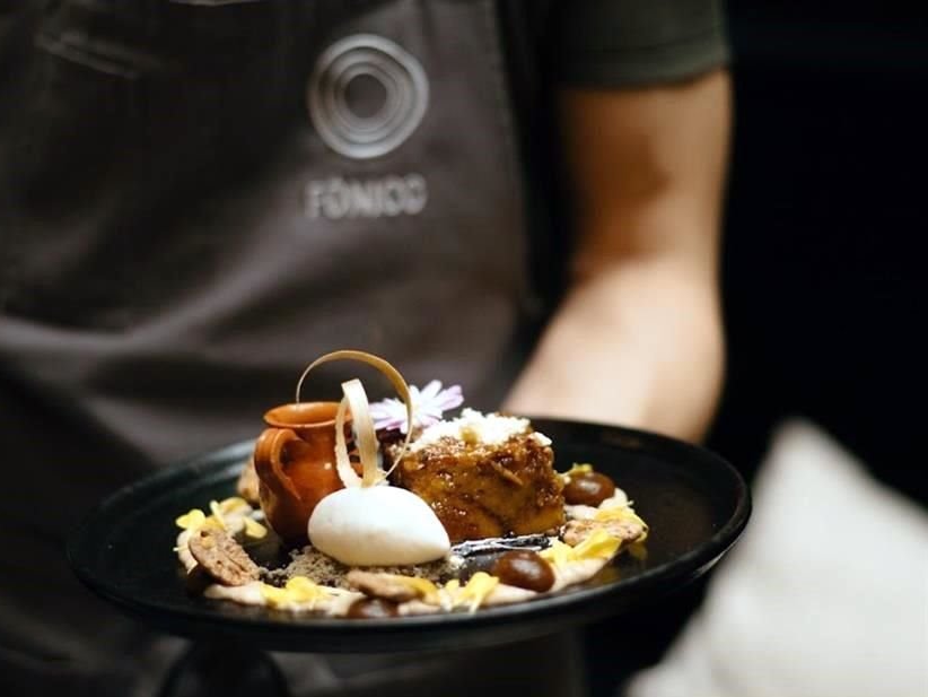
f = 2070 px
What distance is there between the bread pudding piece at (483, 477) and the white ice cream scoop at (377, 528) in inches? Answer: 2.5 inches
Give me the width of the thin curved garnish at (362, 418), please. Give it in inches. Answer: 1.8 inches
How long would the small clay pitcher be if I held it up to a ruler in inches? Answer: 2.2 inches
